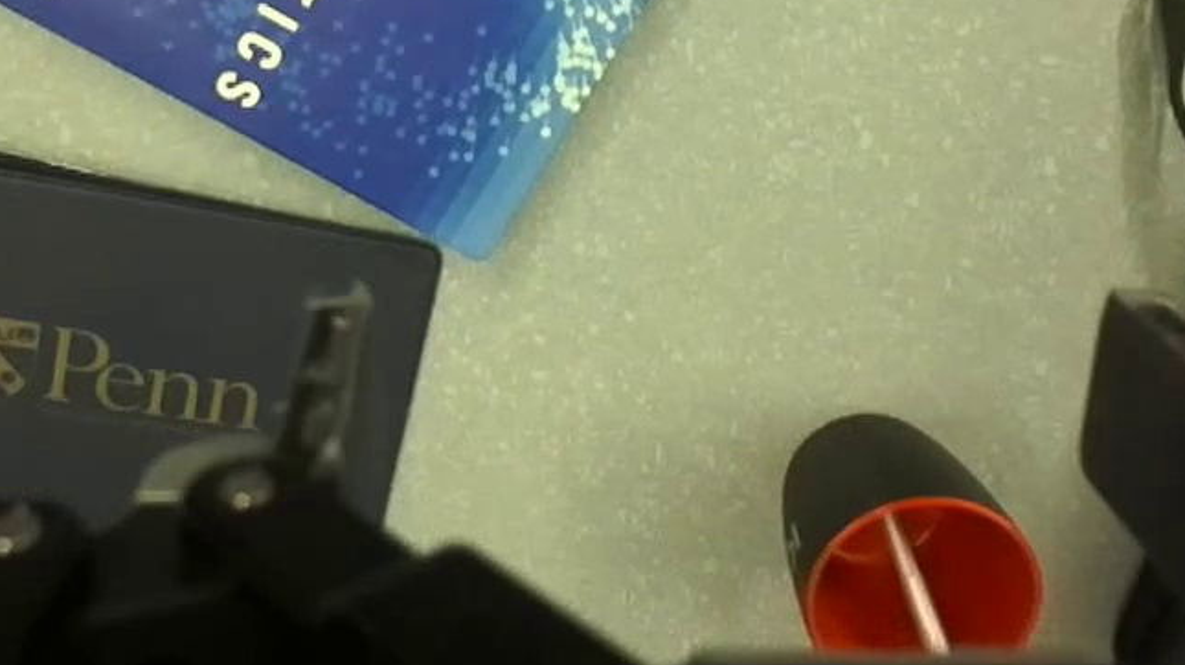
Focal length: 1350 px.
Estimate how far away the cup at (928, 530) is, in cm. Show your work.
Actual size ~ 8.8 cm
Edge pixels: (786, 537), (1017, 527)
Apparent size = sqrt((1017 - 786)**2 + (537 - 527)**2) = 231 px
Depth = focal length * actual size / apparent size = 1350 * 8.8 / 231 = 51.4 cm
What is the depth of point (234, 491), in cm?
11.4
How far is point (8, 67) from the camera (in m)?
0.55
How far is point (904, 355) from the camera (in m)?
0.57
